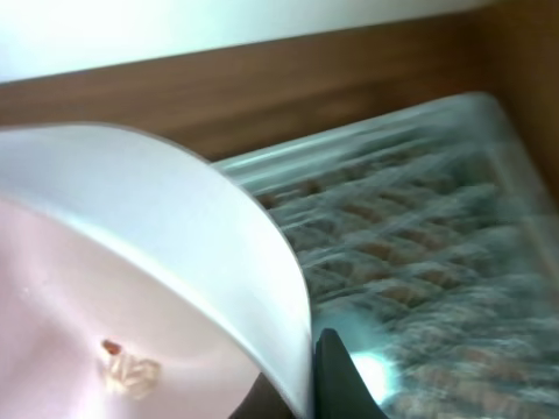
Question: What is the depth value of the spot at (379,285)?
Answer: 17.1in

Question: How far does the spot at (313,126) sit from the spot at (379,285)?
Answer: 8.8in

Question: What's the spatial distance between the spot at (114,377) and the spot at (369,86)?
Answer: 20.1in

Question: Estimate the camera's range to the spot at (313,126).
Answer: 19.9in

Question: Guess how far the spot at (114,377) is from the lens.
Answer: 5.2in

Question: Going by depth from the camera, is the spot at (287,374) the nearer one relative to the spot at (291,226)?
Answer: yes

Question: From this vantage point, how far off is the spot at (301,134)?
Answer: 19.7in

